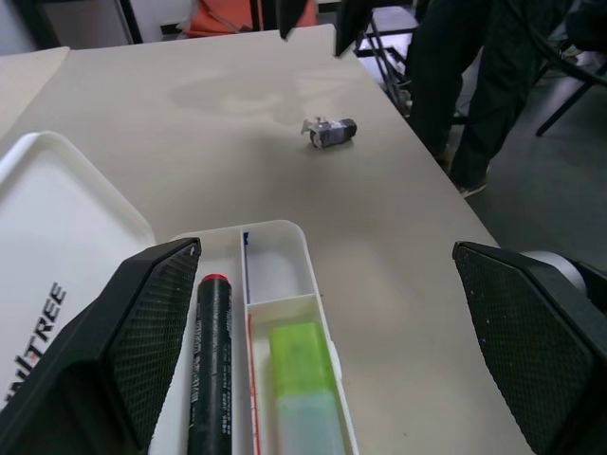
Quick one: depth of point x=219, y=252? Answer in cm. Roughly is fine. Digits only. 24
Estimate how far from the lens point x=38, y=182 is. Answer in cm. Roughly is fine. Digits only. 15
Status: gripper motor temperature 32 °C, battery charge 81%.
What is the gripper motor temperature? The gripper motor temperature is 32 °C.
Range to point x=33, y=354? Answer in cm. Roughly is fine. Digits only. 13
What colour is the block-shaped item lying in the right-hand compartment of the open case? Bright green
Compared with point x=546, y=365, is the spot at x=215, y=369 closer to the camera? No
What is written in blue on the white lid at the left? The lettering is mostly black, not blue.
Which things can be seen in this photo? A table holds an open white case with a black marker-like item and a green item, a white lid with lettering and a small dark and silvery object, with a person's legs beyond and black gripper fingers in front.
